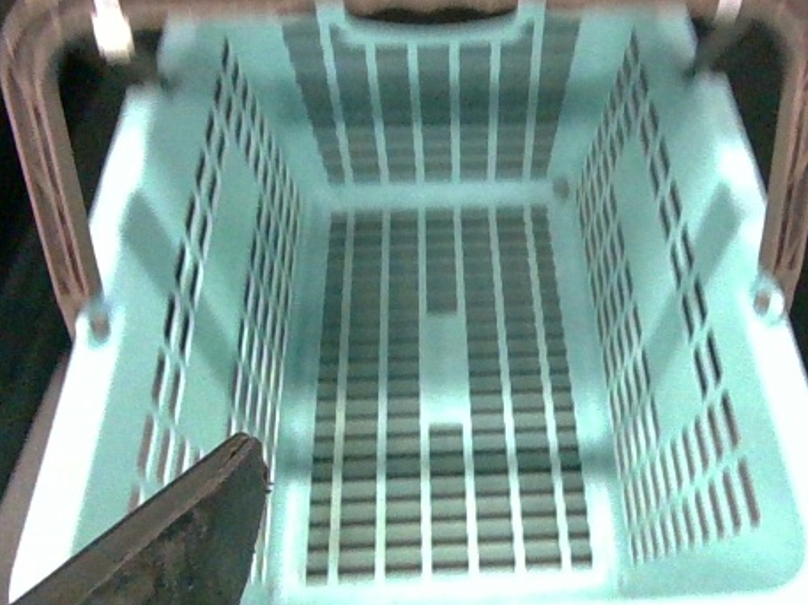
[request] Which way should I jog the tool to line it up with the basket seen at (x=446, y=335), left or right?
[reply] left
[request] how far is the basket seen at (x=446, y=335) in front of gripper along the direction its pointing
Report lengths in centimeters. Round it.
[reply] roughly 33 centimeters
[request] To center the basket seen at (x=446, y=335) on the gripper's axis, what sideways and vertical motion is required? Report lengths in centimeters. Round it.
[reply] left 3 centimeters, down 19 centimeters
